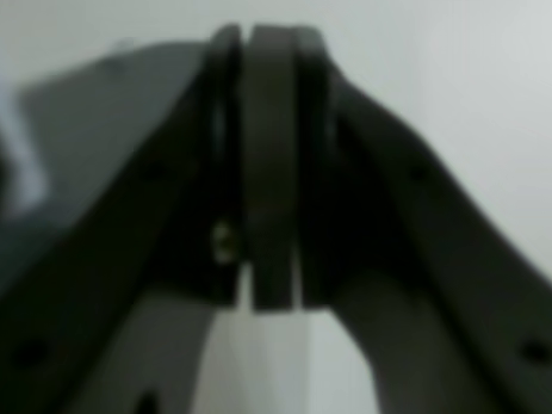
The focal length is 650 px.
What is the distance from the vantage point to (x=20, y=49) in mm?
110

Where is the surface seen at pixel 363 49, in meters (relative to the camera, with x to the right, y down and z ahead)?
(0.016, -0.028, 0.114)

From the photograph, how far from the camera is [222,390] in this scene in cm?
12.6

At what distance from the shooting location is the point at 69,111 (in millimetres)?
113

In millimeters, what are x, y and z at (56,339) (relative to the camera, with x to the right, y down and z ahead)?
(-20, 12, 61)

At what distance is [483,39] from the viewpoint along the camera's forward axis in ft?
0.38

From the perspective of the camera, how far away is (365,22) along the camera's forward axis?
113 millimetres

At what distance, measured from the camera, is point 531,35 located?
0.12 m

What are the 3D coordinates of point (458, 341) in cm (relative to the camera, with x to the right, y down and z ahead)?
(1.7, 1.2, 6.1)

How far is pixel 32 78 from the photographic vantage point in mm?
111

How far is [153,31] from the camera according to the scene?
0.363 ft

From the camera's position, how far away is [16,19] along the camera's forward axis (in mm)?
108
